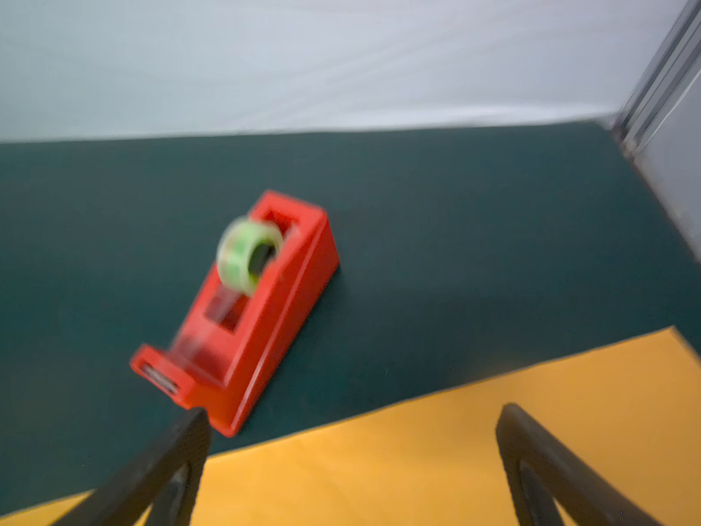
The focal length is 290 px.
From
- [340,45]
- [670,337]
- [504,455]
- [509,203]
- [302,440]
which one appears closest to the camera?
[504,455]

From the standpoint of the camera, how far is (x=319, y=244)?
22.4 centimetres

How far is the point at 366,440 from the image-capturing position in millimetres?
199

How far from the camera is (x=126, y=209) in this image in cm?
34.7

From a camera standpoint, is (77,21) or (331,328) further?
(77,21)

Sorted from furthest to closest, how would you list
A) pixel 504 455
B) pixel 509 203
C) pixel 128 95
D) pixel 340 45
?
pixel 128 95 → pixel 340 45 → pixel 509 203 → pixel 504 455

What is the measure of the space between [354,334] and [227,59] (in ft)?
1.109

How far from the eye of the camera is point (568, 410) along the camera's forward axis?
0.673ft

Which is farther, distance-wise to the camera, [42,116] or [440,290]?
[42,116]

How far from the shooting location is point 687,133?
0.323 metres

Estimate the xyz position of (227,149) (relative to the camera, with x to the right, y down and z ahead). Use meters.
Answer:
(-0.173, -0.148, 0.405)

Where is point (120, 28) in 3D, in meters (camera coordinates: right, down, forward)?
(-0.267, -0.253, 0.329)

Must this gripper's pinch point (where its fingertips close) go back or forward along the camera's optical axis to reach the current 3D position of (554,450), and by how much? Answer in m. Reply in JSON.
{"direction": "back", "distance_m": 0.028}

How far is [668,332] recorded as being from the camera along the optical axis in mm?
225

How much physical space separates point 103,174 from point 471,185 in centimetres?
48.0

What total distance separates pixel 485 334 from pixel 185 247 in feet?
0.968

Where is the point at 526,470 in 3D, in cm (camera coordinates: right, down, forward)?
(4.5, 4.9, 7.7)

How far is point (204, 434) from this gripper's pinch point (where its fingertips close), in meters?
0.046

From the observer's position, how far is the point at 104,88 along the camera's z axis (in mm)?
388

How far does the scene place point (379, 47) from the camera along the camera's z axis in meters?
0.330

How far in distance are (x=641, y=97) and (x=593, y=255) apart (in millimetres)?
245

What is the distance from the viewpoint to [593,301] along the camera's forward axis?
23.9cm

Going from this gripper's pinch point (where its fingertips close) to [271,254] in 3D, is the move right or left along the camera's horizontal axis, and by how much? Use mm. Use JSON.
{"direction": "left", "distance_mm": 54}

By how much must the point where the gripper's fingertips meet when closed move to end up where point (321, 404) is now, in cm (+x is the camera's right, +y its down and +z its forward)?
(-1.9, 4.5, 11.6)

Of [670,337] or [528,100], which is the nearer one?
[670,337]

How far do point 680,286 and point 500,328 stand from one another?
5.79 inches

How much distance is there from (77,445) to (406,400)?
0.241 metres
